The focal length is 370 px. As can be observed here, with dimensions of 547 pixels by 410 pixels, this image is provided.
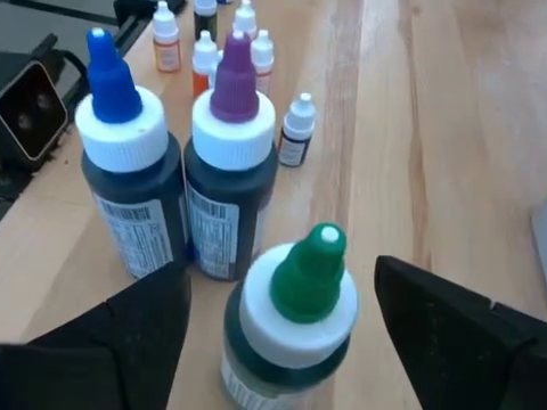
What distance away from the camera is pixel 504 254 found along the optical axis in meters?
0.220

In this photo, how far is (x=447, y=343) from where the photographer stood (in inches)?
3.01

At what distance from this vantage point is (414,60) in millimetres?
329

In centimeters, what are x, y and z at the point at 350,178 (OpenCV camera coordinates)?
(4.8, -1.7, 23.9)

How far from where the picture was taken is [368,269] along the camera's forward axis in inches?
7.96

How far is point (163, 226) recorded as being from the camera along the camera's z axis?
140mm

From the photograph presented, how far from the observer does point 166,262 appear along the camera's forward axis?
162mm

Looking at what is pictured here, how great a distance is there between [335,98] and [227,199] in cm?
18.6

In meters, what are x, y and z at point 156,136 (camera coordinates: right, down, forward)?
(-0.037, -0.022, 0.114)

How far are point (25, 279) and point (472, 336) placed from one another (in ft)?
0.615

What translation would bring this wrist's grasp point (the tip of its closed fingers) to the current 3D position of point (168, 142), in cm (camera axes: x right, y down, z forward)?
(-3.9, -4.0, 1.5)

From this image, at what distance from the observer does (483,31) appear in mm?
376

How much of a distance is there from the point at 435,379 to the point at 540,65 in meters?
0.378

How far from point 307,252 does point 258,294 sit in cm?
2.0

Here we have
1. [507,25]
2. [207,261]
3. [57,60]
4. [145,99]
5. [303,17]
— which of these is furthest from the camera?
[507,25]

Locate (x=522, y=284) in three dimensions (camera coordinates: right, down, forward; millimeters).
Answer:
(136, 44, 211)

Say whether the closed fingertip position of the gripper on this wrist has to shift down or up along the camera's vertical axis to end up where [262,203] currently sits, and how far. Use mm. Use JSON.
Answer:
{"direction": "up", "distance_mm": 19}

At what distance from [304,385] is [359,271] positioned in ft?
0.368

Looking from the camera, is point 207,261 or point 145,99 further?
point 207,261

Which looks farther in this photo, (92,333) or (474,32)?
(474,32)

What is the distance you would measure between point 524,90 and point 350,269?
0.246 m

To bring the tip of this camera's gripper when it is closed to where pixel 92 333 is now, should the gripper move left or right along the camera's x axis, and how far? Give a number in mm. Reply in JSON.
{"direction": "left", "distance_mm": 33}

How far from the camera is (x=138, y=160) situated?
11.5cm

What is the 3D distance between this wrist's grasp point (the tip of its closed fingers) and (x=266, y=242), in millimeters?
94

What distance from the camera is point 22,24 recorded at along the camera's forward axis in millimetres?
1549

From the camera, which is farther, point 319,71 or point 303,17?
point 303,17

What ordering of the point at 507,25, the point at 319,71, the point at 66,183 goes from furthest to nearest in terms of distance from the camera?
1. the point at 507,25
2. the point at 319,71
3. the point at 66,183
